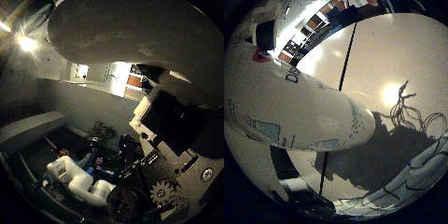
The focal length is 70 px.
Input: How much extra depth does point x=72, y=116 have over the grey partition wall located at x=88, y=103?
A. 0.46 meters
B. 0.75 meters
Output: A
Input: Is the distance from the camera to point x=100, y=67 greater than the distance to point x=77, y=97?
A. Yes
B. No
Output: A
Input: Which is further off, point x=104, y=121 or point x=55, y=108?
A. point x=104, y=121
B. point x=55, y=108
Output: B
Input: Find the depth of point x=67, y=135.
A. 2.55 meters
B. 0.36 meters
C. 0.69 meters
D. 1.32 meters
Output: A
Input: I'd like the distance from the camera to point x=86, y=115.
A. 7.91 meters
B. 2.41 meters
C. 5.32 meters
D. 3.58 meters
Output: B
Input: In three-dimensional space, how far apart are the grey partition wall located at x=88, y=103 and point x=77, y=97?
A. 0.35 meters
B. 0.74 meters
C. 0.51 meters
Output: C
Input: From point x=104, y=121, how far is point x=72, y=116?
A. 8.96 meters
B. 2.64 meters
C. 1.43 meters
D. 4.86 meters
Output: C
